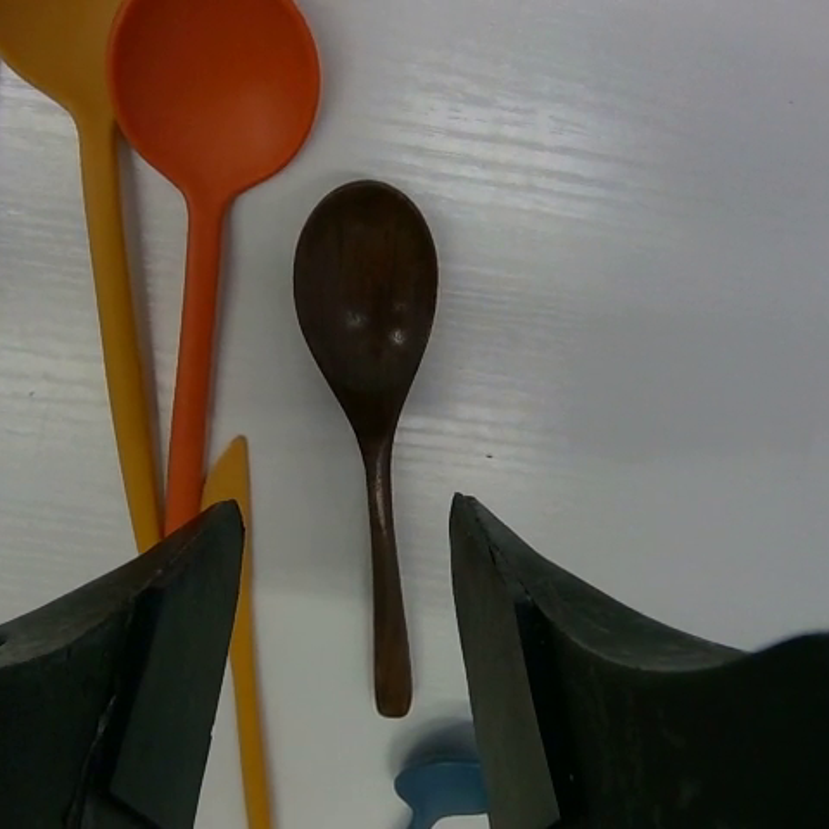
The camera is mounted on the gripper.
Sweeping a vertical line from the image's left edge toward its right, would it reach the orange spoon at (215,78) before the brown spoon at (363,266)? yes
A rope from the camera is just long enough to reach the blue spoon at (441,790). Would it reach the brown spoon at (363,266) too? yes
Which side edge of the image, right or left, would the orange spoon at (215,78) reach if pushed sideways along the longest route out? right
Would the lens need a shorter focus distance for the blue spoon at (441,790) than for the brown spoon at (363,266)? no
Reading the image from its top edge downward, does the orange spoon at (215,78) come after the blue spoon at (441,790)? no
